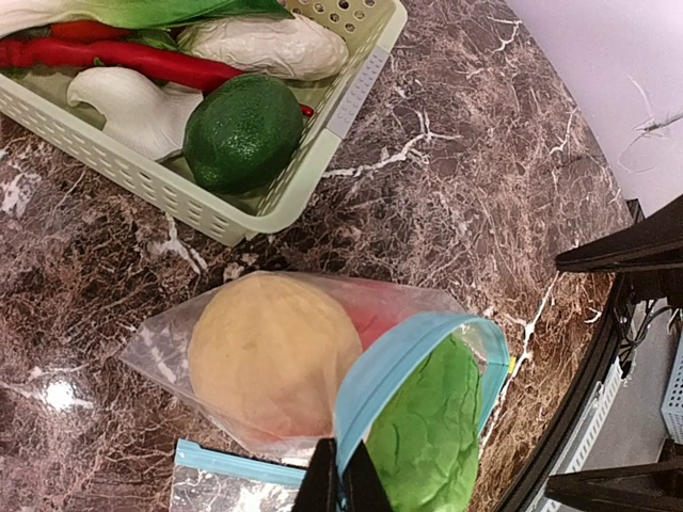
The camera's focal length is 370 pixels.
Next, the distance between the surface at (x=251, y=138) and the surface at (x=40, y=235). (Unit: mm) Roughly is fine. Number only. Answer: 148
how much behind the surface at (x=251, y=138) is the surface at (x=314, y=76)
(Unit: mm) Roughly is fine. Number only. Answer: 69
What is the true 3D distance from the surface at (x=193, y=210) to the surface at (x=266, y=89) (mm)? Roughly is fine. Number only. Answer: 75
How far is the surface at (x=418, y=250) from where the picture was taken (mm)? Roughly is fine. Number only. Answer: 287
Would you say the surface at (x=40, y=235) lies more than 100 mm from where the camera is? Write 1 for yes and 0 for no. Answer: 1
